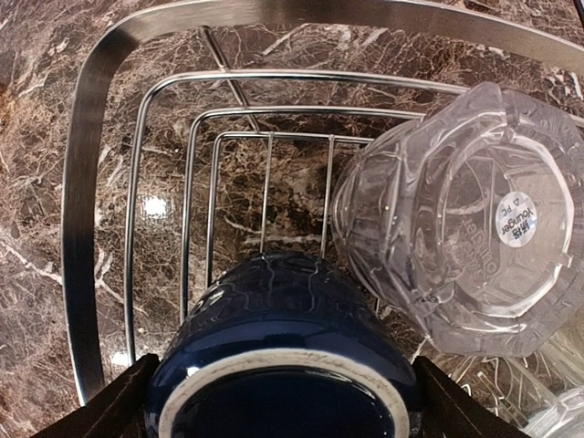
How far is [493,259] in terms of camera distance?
6.2 centimetres

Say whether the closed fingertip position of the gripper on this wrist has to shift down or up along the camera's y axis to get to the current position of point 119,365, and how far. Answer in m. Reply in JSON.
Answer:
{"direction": "down", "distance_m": 0.061}

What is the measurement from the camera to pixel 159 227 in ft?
0.624

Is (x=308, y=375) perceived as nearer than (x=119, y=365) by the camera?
Yes

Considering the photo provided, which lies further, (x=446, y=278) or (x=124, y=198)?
(x=124, y=198)

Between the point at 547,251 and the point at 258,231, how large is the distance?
14.6cm

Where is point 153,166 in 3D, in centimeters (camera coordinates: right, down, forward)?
(-8.4, -3.4, 18.9)

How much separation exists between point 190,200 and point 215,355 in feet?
0.436

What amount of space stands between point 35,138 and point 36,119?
0.017m

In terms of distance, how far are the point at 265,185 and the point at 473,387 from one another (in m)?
0.194

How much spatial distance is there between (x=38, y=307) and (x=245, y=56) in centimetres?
26.8

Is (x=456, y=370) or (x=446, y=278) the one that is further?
(x=456, y=370)

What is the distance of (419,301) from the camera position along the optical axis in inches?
2.51

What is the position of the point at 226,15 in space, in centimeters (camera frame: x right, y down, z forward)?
(-1.5, -5.5, 7.1)

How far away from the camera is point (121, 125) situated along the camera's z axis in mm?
192

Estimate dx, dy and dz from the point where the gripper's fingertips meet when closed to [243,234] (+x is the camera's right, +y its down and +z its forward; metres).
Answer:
(-0.024, -0.044, 0.089)

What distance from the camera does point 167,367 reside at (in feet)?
0.224

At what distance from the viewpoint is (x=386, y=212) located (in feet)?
0.220

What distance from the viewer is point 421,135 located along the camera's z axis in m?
0.063

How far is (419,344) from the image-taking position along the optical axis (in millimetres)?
170

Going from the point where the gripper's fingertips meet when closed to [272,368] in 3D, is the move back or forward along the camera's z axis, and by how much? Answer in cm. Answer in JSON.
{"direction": "back", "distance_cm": 2.9}

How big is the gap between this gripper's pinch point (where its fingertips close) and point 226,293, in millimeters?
34

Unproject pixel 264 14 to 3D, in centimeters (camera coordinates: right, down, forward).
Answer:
(-0.5, -5.4, 7.0)

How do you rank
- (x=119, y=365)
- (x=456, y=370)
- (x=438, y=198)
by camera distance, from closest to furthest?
(x=438, y=198), (x=456, y=370), (x=119, y=365)

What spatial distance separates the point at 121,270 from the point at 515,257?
217 mm

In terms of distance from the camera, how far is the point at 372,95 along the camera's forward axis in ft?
0.553

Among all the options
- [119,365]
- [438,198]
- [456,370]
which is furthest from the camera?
[119,365]
